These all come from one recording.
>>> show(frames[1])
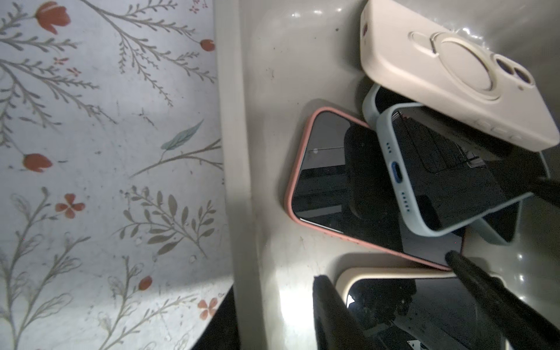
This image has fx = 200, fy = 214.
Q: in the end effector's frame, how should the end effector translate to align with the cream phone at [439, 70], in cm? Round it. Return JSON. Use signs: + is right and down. {"right_cm": 10, "down_cm": -9}
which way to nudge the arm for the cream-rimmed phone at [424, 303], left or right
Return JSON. {"result": "right"}
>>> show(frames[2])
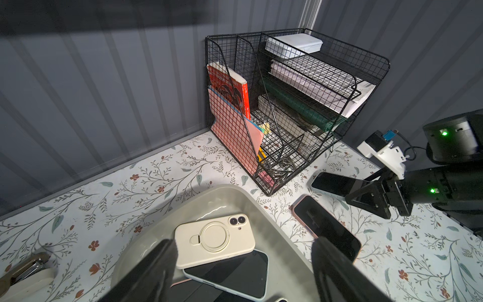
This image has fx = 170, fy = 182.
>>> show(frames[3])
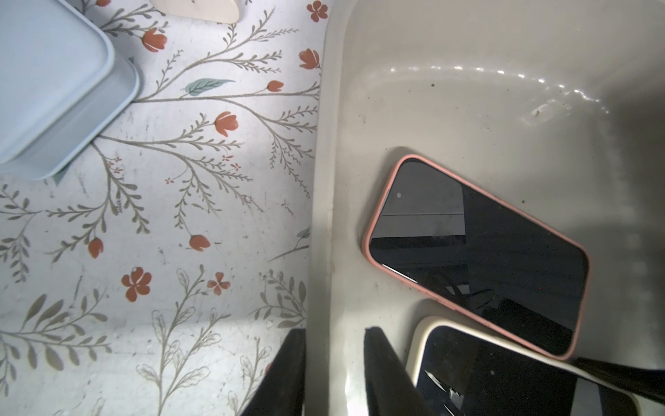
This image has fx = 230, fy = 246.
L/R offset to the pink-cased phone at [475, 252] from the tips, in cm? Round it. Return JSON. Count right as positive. {"right_cm": 9}
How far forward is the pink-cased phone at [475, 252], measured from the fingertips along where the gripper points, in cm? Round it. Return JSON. {"result_cm": 5}
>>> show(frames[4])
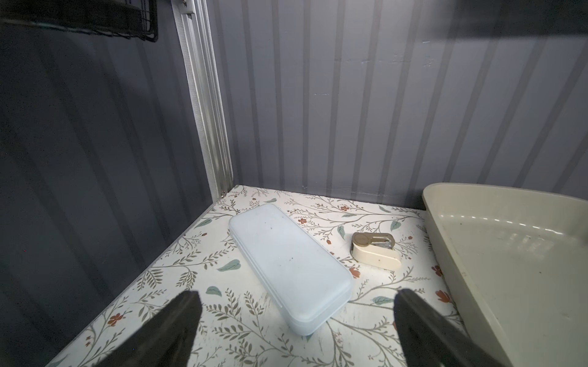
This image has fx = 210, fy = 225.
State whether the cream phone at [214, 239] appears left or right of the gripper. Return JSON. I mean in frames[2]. {"result": "left"}
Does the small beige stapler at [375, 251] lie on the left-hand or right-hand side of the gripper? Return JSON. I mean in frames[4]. {"result": "right"}
